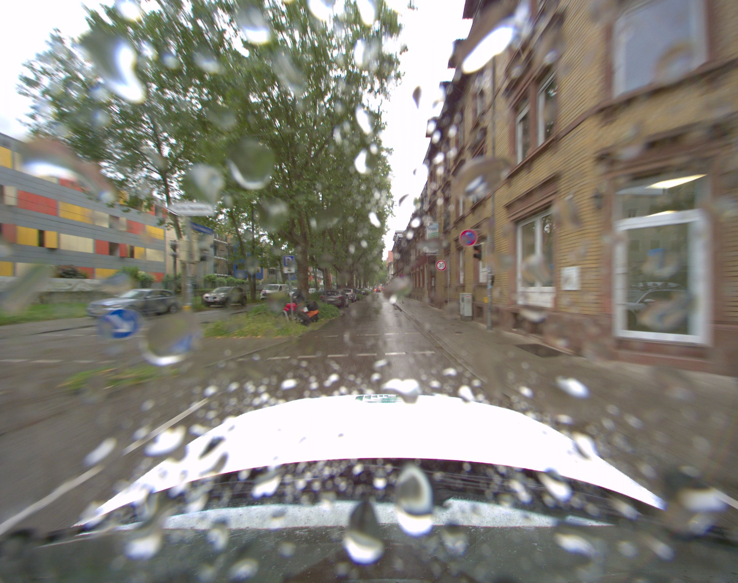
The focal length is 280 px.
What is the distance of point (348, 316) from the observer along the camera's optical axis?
1578cm

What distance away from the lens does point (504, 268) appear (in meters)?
9.12

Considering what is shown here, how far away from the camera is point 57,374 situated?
192 inches

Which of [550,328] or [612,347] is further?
[550,328]

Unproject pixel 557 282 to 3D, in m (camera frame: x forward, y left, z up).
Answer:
(6.42, -4.26, 0.17)

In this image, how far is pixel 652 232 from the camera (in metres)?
5.17

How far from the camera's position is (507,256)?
8.81 metres

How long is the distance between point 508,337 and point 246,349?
7.45 meters

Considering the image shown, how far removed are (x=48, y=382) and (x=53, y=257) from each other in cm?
2880

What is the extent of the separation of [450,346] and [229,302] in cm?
563

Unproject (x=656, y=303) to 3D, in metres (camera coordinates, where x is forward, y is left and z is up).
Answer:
(5.17, -5.28, -0.24)

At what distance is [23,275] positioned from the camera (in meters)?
21.5

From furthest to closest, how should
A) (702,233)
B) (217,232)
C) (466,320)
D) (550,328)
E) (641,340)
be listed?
(466,320) > (217,232) > (550,328) > (641,340) > (702,233)

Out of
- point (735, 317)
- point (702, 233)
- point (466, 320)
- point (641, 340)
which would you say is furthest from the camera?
point (466, 320)

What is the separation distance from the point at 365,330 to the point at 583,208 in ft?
24.6

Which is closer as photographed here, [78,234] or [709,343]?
[709,343]

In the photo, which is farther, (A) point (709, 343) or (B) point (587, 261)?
(B) point (587, 261)

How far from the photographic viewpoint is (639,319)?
5302mm

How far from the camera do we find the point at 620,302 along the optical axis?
5.51 metres

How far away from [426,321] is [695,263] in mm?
8820

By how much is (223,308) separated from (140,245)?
35204 millimetres

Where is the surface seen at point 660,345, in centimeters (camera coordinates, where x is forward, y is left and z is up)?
(498, -516, -99)

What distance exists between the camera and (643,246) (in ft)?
17.5
